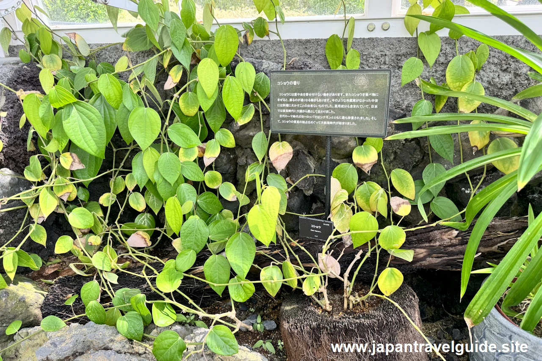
How far is the yellowing leaf @ column 265, row 216 from me, looking through this camera, in millimetres?
883 mm
Not the pixel distance, the real one: how far is the palm-like green leaf @ column 459, row 129 from the black metal post @ column 328, row 175, in millimetres?
357 mm
Give me the range from the camera to the wooden log @ column 419, row 240. (Unit: millimetres)
1100 mm
Give an estimate of the distance between the black information sign @ column 330, row 102 and the surface at column 341, row 154. (Unit: millimetres)
310 mm
Which lies at a shorter distance from the camera: the palm-like green leaf @ column 459, row 129 or the black metal post?
the palm-like green leaf
Work out how far the surface at column 341, row 154 is from the camera's viewpoint. (Unit: millimetres)
1260 mm
